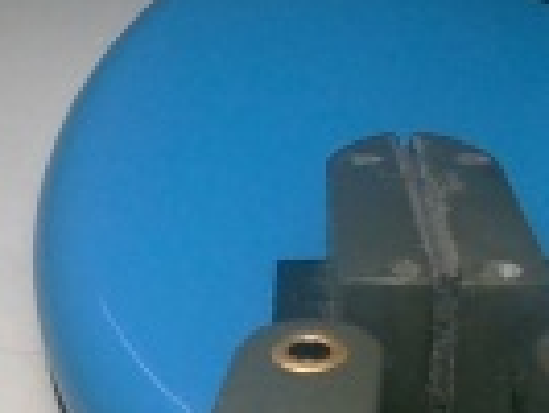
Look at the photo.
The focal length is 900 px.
[request] From this vantage point, how far off is pixel (6, 233)?
a: 16 centimetres b: 7 centimetres
[reply] a
[request] Hey, which is nearer the camera, pixel (208, 39) or pixel (179, 402)?
a: pixel (208, 39) b: pixel (179, 402)
[reply] b
[request] Verify: pixel (175, 163) has smaller depth from the camera than pixel (10, 258).
a: Yes b: No
[reply] a
[request] Which lies at the greater depth: pixel (224, 357) or pixel (332, 39)?
a: pixel (332, 39) b: pixel (224, 357)
[reply] a
[request] Kindly provide the distance between pixel (10, 258) and pixel (179, 402).
a: 9 centimetres b: 6 centimetres
[reply] b
[request] Can you measure pixel (224, 357) to pixel (175, 163)?
a: 2 centimetres b: 3 centimetres
[reply] b
